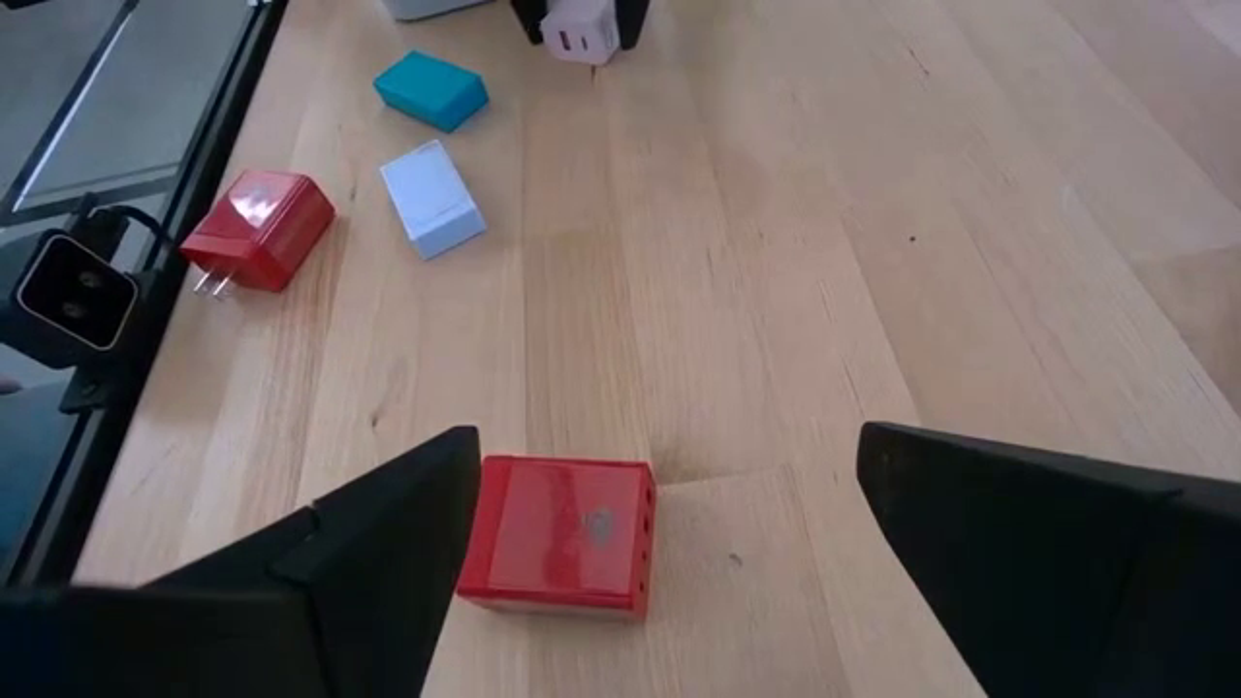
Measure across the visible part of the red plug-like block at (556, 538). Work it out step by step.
True size ≈ 4.5 cm
Endpoints: (551, 610), (563, 460)
Size in the image = √((563 − 551)² + (610 − 460)²) = 150 px
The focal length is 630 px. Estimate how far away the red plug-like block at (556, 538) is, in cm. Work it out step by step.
Distance from the camera = focal length × true size / size in the image = 630 × 4.5 / 150 = 18.9 cm
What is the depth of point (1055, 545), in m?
0.066
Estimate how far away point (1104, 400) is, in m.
0.210
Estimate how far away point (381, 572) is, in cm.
7.3
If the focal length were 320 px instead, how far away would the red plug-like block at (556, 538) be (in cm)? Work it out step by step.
Distance from the camera = focal length × true size / size in the image = 320 × 4.5 / 150 = 9.6 cm
